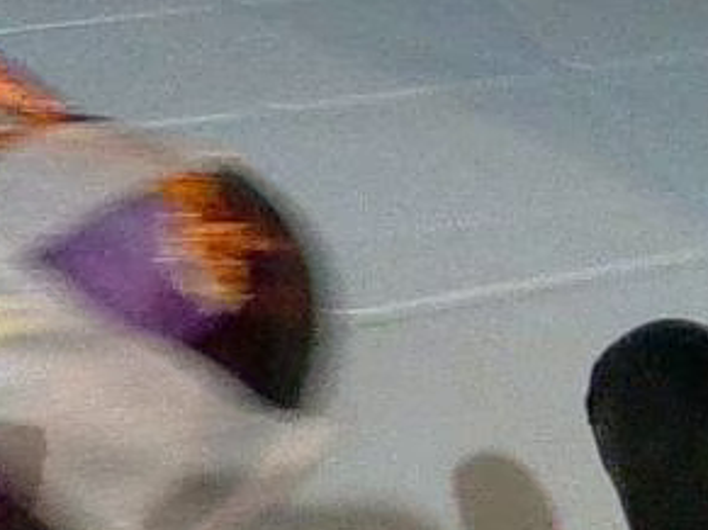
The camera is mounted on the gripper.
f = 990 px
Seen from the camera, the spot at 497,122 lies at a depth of 32.5 cm.
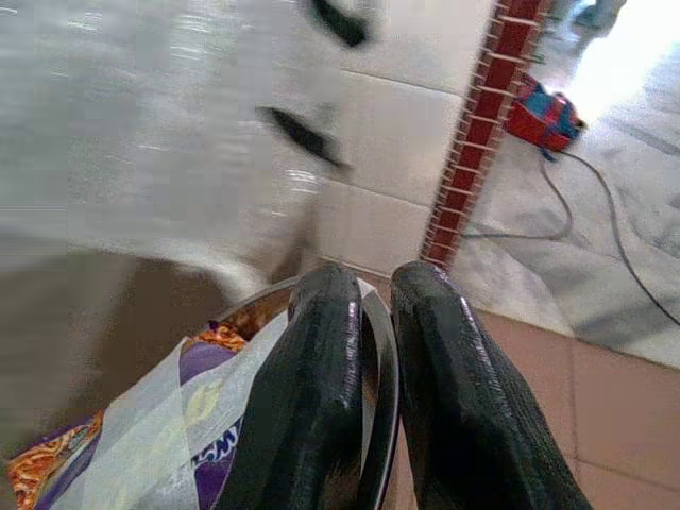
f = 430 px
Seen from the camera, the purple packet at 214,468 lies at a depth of 11.5 cm.
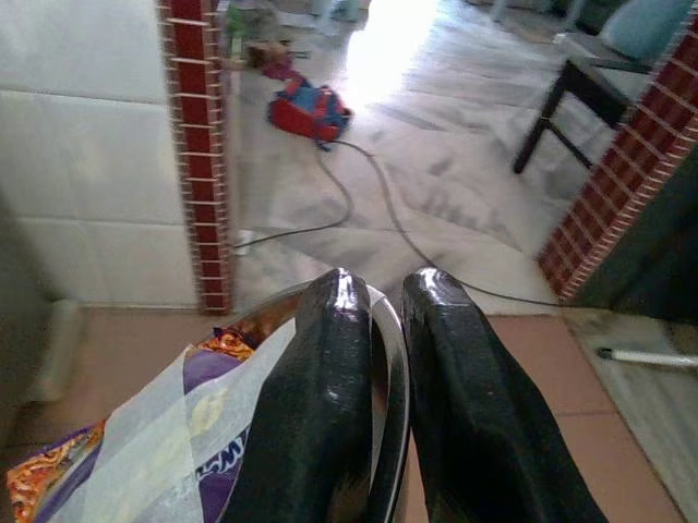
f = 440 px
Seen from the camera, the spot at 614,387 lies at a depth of 99.5 cm.
